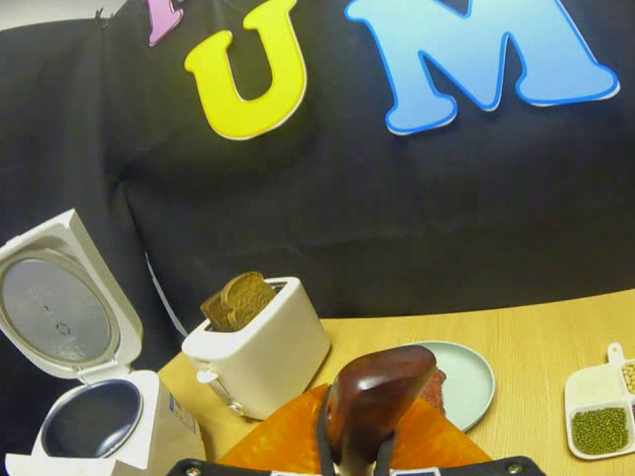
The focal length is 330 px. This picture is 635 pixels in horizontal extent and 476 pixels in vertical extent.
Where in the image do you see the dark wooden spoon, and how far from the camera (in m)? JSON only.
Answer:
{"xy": [377, 398], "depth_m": 0.080}

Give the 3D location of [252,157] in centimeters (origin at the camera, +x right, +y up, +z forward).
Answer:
(-12.3, 17.1, 58.7)

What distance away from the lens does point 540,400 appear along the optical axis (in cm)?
26.9

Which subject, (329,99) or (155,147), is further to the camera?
(155,147)

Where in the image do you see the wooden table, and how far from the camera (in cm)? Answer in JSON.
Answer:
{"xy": [562, 332], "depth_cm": 34.6}

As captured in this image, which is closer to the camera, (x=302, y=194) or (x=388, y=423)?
(x=388, y=423)

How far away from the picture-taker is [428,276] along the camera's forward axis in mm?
502

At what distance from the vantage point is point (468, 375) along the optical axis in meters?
0.359

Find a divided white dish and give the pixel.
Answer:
(623, 408)

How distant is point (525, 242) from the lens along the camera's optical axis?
1.303 feet

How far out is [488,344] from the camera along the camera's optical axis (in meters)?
0.401

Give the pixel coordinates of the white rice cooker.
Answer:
(104, 454)

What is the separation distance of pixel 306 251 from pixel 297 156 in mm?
198

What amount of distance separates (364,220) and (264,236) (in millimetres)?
221

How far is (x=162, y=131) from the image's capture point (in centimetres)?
67.6

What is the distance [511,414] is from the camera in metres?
0.273

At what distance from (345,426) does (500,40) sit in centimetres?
48.0

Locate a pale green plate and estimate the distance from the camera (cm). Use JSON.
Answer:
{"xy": [468, 382], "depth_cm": 34.8}

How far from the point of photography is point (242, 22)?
507 mm

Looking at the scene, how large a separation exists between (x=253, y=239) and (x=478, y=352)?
1.570 ft

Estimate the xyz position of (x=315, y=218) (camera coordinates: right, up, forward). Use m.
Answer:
(-0.003, 0.039, 0.568)

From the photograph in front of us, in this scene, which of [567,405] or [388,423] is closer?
[388,423]

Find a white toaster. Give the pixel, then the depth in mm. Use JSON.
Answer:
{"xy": [256, 347], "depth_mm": 392}
